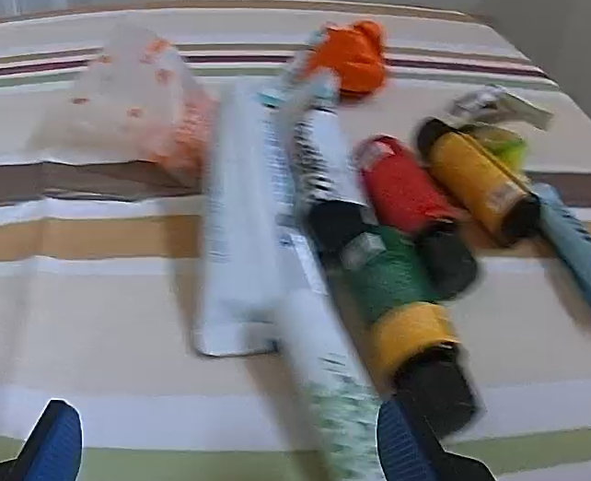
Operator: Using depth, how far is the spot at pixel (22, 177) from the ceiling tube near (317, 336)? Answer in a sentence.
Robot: I can't find the ceiling tube in this picture.
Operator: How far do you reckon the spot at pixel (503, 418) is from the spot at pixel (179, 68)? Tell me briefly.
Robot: Roughly 18.6cm.
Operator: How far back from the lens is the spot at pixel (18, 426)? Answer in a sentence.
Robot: It's 13.9cm away.
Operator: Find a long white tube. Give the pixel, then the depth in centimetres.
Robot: (334, 414), 14.1cm
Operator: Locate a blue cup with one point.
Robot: The camera can't see the blue cup from here.
